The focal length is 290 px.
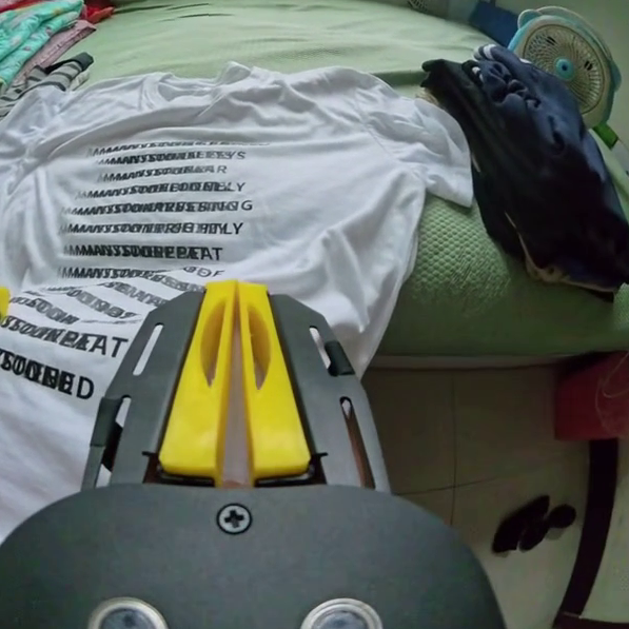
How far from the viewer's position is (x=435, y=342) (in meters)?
0.305

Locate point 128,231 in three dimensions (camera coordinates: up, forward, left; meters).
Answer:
(0.078, 0.227, 0.171)

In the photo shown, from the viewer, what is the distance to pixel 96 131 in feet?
0.837

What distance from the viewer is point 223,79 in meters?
0.312

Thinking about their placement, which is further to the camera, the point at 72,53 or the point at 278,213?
the point at 72,53

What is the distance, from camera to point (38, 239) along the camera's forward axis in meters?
0.215

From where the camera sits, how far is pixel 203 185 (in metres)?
0.248

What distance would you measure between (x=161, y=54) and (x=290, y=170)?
42.8cm

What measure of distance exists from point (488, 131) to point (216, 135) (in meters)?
0.301

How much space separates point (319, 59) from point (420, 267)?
0.423m

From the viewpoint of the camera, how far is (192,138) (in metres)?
0.275

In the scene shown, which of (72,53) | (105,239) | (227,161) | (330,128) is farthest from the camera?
(72,53)

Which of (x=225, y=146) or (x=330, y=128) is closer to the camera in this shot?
(x=225, y=146)

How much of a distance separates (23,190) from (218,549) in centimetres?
42.6

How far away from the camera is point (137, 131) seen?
10.63 inches

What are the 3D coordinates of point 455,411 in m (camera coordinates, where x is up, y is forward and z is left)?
(-0.236, 0.681, -0.355)

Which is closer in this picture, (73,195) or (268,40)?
(73,195)

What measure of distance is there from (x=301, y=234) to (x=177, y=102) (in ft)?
0.838

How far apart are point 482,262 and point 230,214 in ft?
0.809

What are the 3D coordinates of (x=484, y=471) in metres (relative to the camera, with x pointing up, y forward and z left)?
(-0.386, 0.633, -0.441)

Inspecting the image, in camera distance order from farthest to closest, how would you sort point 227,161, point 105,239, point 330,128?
1. point 330,128
2. point 227,161
3. point 105,239

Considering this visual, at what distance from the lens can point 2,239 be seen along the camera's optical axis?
0.201 meters

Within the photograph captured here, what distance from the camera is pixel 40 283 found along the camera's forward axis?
8.31 inches
